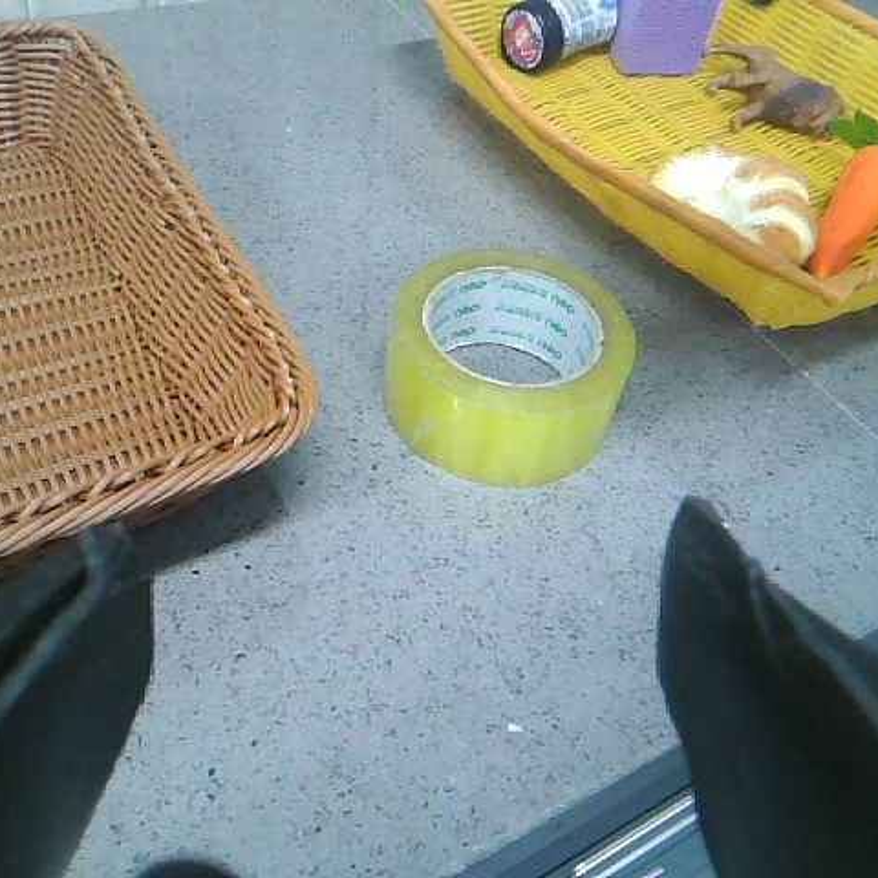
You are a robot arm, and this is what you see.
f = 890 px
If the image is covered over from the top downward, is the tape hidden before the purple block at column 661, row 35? No.
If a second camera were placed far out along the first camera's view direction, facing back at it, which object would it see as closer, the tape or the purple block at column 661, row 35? The purple block.
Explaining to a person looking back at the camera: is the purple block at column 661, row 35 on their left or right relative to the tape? Left.
